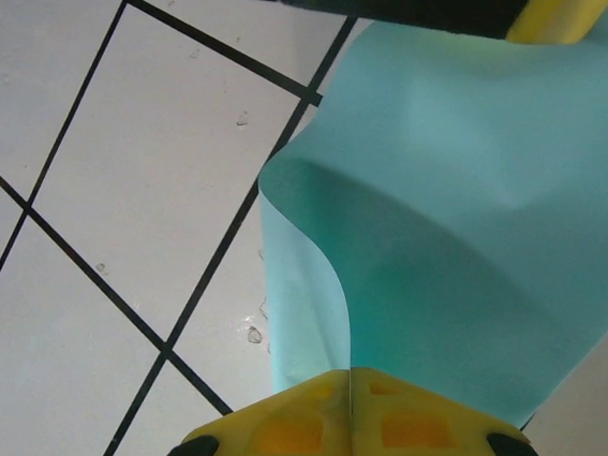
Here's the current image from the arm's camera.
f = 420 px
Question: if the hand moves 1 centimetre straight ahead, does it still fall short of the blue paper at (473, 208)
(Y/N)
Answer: Y

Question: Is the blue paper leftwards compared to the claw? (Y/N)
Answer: N

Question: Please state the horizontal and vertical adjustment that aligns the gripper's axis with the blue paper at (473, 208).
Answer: right 3.3 cm and up 2.9 cm

